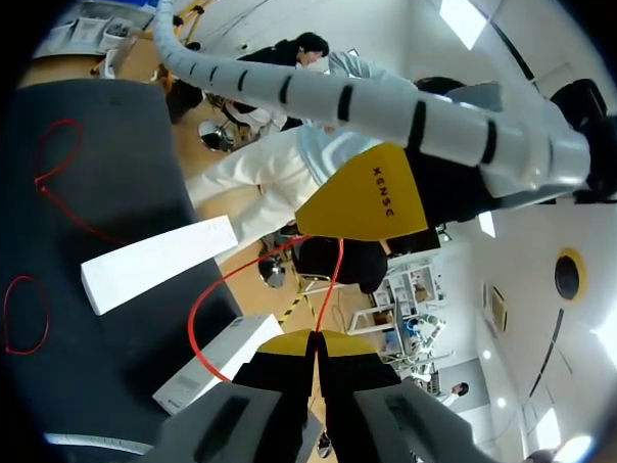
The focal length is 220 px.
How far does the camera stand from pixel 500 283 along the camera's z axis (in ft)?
8.003

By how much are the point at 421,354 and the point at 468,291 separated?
286.2cm

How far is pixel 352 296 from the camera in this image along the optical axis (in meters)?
3.524

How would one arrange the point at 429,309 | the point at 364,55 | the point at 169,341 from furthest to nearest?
the point at 429,309 → the point at 364,55 → the point at 169,341

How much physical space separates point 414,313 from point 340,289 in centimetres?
250.7

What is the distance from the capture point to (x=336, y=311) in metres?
2.750

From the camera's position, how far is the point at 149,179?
344 mm

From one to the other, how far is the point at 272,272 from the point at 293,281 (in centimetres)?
37.6

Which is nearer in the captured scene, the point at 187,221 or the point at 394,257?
the point at 187,221

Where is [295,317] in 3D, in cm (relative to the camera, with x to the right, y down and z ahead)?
(-12.7, 81.5, 193.6)

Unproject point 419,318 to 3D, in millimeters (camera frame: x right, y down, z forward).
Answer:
(1492, 1170, 2463)

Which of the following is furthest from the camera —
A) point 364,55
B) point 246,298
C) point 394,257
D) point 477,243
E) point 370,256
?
point 394,257

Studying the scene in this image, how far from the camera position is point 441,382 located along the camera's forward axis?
143.39 inches

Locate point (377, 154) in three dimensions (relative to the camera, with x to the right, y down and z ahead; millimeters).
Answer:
(19, -21, 55)

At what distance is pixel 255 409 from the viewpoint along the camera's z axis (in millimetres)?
41

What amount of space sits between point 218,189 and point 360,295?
354.5cm

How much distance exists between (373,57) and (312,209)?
169.69 inches

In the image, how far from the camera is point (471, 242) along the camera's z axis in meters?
3.645

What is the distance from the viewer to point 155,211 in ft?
1.136

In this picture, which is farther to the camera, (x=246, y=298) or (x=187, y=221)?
(x=246, y=298)

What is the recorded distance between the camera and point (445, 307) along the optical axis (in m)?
4.015

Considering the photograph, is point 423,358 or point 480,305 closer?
point 423,358

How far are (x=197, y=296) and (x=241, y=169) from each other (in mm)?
624
